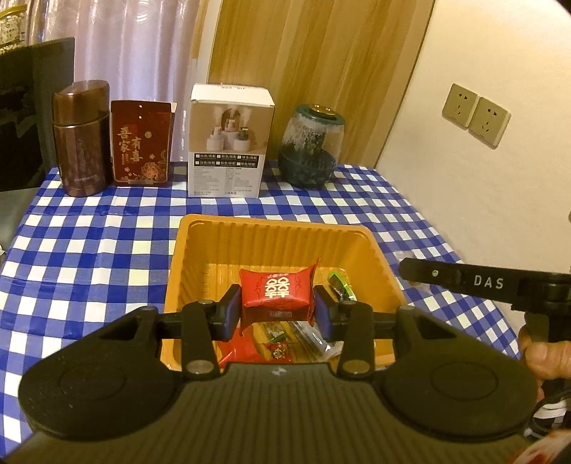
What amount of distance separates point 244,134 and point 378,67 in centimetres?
40.6

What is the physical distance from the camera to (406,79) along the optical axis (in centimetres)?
57.6

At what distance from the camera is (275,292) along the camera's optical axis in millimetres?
145

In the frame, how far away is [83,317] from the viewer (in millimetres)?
240

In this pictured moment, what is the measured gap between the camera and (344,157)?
0.701 m

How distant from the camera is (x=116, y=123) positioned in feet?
1.177

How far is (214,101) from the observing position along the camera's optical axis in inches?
14.42

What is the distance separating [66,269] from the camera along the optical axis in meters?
0.277

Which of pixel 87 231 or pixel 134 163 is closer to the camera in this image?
pixel 87 231

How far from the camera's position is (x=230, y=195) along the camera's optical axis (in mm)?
486

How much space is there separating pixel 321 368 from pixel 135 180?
1.587 feet

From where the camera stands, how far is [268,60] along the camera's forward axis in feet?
1.518

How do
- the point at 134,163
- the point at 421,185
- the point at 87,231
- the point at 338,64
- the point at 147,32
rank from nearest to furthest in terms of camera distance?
the point at 87,231 → the point at 134,163 → the point at 338,64 → the point at 421,185 → the point at 147,32

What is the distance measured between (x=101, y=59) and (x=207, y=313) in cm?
141.6

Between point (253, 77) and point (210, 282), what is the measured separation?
40.2 centimetres

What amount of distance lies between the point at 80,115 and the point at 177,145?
0.243 meters

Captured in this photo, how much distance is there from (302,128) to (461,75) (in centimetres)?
41.4

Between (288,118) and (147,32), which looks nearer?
(288,118)

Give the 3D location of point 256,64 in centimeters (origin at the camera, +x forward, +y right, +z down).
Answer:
(46.0, -4.4, -32.4)

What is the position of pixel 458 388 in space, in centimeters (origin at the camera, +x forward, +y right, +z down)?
(4.3, 4.2, 3.8)

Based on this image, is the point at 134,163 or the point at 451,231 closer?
the point at 134,163

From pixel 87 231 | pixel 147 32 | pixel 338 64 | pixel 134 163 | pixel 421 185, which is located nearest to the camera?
pixel 87 231

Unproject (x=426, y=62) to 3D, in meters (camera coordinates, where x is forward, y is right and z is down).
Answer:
(0.518, 0.384, -0.427)
